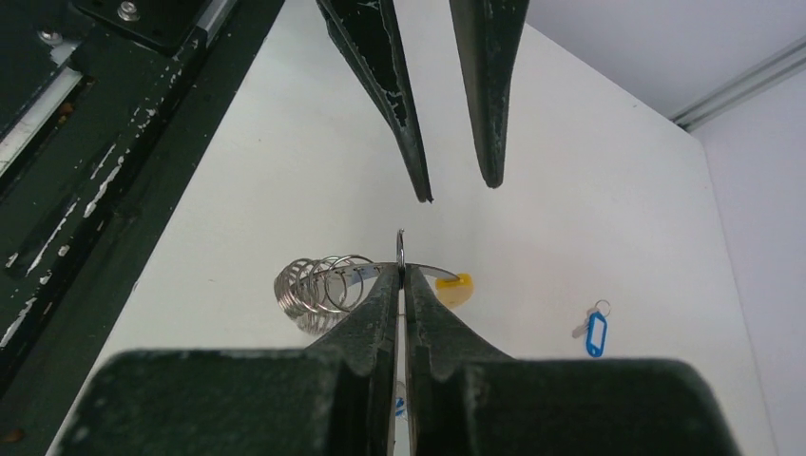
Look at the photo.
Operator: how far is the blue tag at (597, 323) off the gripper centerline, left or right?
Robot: My estimate is 20.0cm right.
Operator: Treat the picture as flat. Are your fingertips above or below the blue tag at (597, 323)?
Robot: The fingertips appear above the blue tag at (597, 323) in the picture.
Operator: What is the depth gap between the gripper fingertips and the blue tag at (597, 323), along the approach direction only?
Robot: Approximately 10.7cm.
